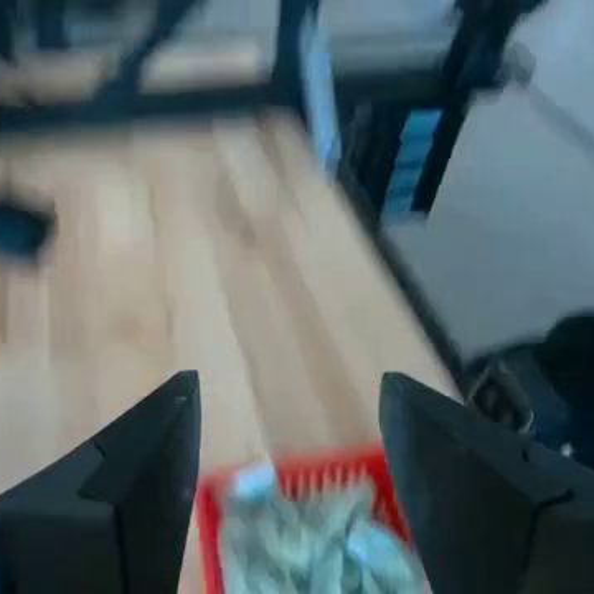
Query: The bin near (x=212, y=495) sideways from the fingers: how far?
A) 2.8 cm to the left
B) 2.8 cm to the right
Result: A
Query: What distance along the pointing axis separates the jaws from the bin near (x=212, y=495)?
A) 7.9 cm
B) 13.4 cm
Result: B
